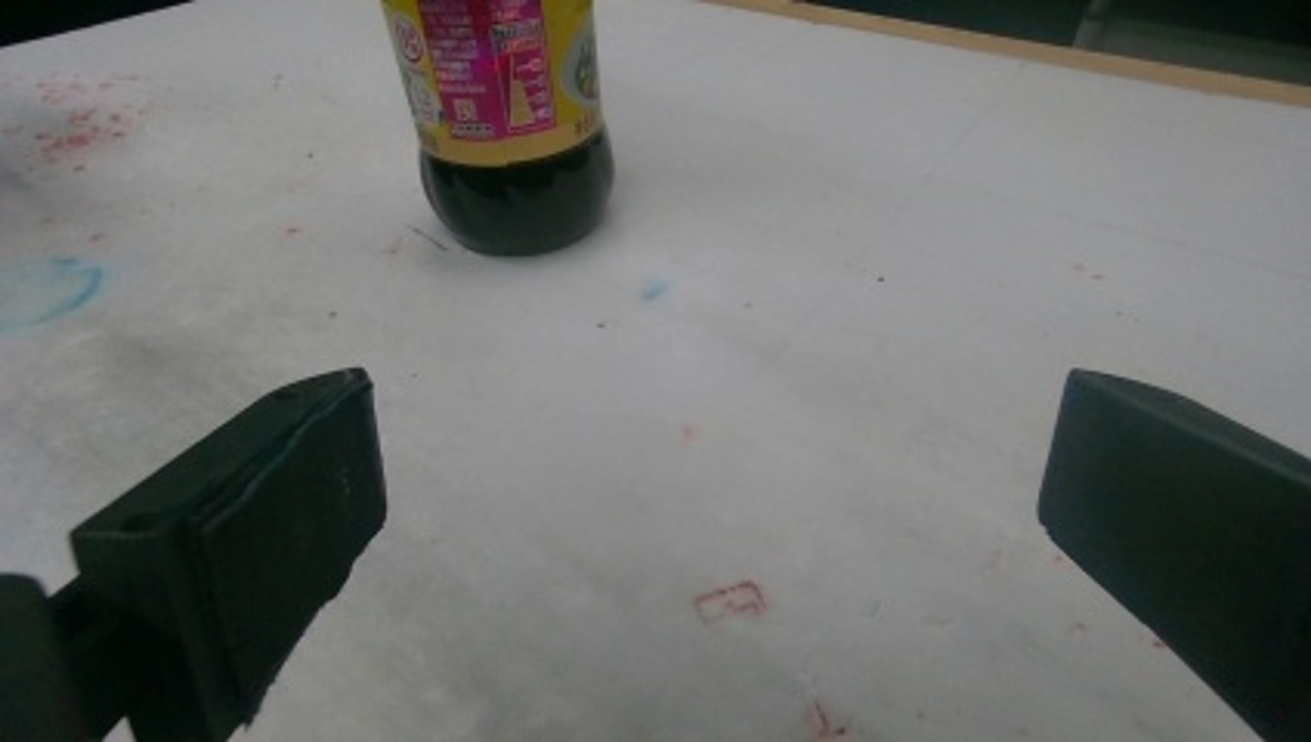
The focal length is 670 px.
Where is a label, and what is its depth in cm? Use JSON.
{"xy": [493, 54], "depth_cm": 18.8}
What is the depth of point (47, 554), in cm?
14.4
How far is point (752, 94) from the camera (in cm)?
32.5
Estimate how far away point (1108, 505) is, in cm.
7.9
